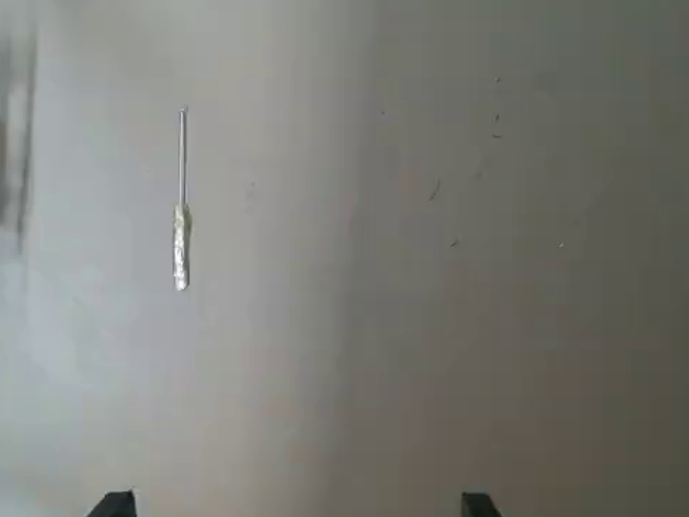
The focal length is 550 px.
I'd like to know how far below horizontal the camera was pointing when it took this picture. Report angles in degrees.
86
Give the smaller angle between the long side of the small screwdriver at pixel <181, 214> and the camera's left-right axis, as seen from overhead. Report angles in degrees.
88
